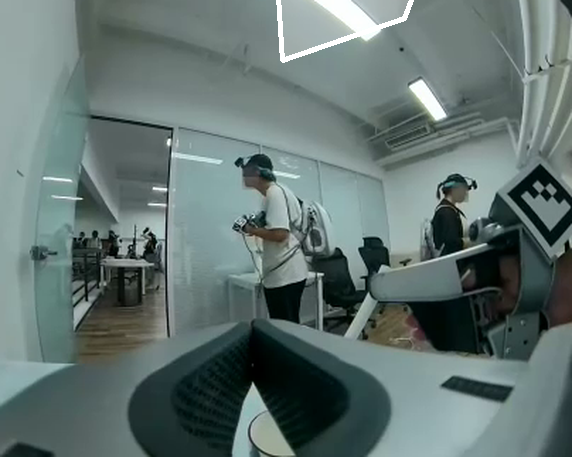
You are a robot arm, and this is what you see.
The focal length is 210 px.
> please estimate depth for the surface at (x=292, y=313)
Around 1.3 m.
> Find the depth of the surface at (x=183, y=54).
1.9 m from the camera.
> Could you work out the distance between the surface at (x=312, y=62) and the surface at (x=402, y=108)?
Around 2.1 m.
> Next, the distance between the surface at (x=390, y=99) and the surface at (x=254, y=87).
Best guess: 2.4 m.
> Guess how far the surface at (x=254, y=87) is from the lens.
It's 2.6 m away.
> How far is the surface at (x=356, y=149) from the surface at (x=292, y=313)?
Estimated: 3.7 m.
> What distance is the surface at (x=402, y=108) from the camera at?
Roughly 3.5 m.
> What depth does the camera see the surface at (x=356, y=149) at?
Roughly 4.1 m from the viewpoint.
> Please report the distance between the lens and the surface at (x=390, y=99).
It's 3.2 m away.
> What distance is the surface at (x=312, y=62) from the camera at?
The camera is 2.4 m from the surface at (x=312, y=62).
